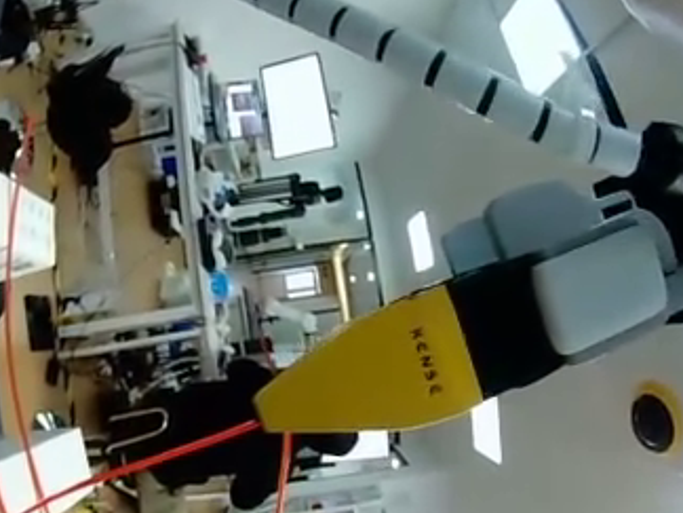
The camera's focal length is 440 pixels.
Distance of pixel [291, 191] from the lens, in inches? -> 158.1 in
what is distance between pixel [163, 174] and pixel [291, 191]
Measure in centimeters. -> 122.6 cm
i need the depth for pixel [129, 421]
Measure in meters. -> 1.339 m
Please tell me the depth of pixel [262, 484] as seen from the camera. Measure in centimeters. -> 142.7 cm
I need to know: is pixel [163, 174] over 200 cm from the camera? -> Yes
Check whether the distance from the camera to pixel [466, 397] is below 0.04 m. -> No
